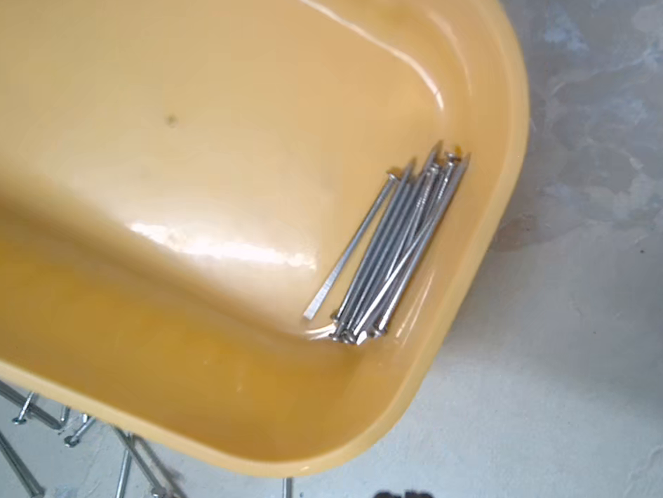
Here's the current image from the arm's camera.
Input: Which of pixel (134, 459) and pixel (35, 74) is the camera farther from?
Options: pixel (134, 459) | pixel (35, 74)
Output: pixel (134, 459)
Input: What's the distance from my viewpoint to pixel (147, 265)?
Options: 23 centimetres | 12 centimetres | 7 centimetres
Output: 23 centimetres
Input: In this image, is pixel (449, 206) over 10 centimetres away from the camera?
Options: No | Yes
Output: Yes
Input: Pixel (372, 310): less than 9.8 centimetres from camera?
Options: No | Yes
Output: No
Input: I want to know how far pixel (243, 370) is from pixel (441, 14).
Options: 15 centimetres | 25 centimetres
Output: 15 centimetres
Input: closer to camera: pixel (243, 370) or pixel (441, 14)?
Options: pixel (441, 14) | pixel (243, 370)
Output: pixel (441, 14)
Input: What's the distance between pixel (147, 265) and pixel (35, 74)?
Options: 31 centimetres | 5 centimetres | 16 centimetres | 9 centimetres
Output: 9 centimetres
